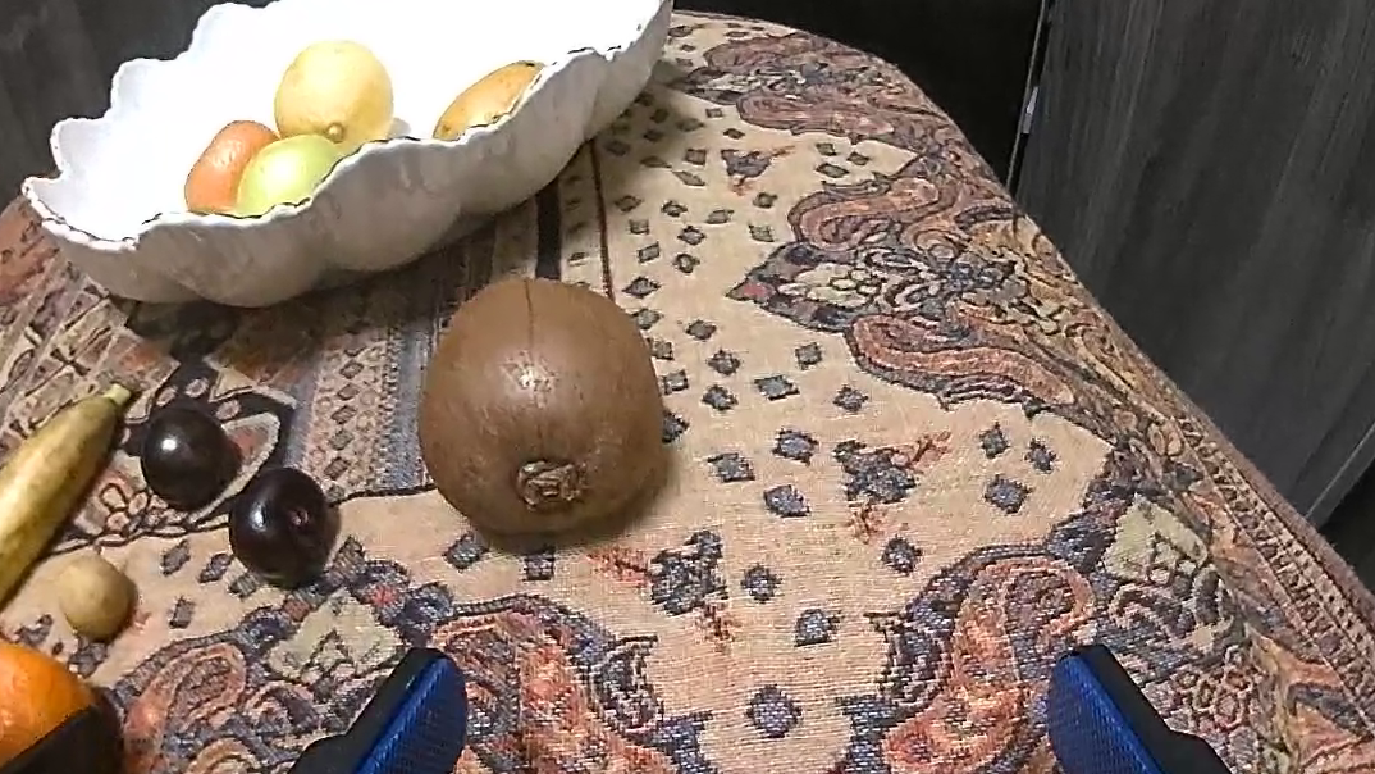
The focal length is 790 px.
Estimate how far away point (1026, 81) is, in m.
0.414
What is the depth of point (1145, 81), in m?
0.381
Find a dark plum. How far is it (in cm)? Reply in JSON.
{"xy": [284, 518], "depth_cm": 16.4}
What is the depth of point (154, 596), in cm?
16.6
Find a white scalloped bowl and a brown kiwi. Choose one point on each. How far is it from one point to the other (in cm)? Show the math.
White scalloped bowl: at (441, 14), depth ~ 34.7 cm
Brown kiwi: at (540, 419), depth ~ 15.3 cm
Gap in the image plane ~ 24.7 cm
Depth gap = 34.7 - 15.3 = 19.4 cm
Total distance = sqrt(gap in the image plane**2 + depth gap**2) = sqrt(24.7**2 + 19.4**2) = 31.4 cm
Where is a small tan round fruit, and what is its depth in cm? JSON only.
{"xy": [334, 90], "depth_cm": 25.5}
